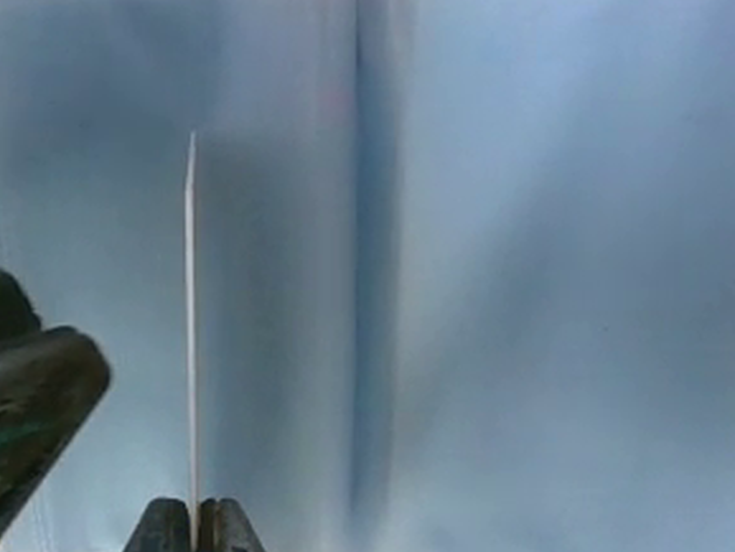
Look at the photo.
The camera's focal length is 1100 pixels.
Work out how far the surface at column 219, row 431 is from the surface at column 418, row 510.
a) 0.03 m
b) 0.07 m
c) 0.01 m
d) 0.02 m
a) 0.03 m
camera to the surface at column 240, row 482 distance pls
a) 0.17 m
b) 0.93 m
c) 0.53 m
d) 0.30 m
a) 0.17 m
how far between the surface at column 240, row 482 and the surface at column 565, row 538
a) 0.10 m
b) 0.03 m
c) 0.05 m
d) 0.20 m
c) 0.05 m
Depth of the surface at column 125, row 36 from the viewer?
a) 0.25 m
b) 0.07 m
c) 0.16 m
d) 0.10 m
c) 0.16 m
Let me know whether the surface at column 565, row 538 is farther from the camera than 0.36 m.
a) No
b) Yes
a) No
Checking: how far is the surface at column 418, row 510 from my camera right now?
a) 0.17 m
b) 0.52 m
c) 0.30 m
a) 0.17 m
Tell me the distance from the viewpoint to the surface at column 726, row 174.
a) 0.16 m
b) 0.28 m
a) 0.16 m
